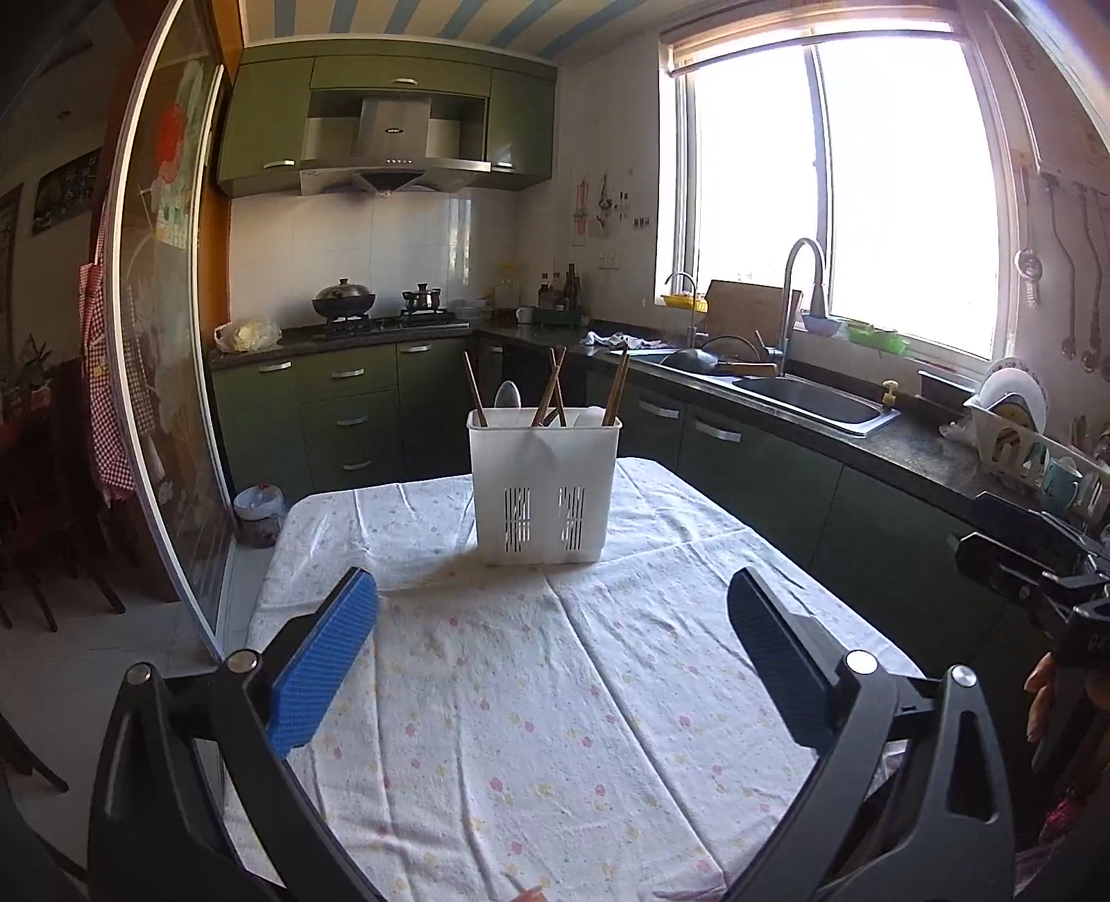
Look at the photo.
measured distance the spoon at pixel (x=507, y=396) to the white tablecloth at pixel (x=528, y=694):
28.5 cm
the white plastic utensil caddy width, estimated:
13.4 cm
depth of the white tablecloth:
29.1 cm
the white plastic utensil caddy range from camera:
40.9 cm
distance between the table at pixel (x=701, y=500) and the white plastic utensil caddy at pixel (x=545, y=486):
29.0 cm
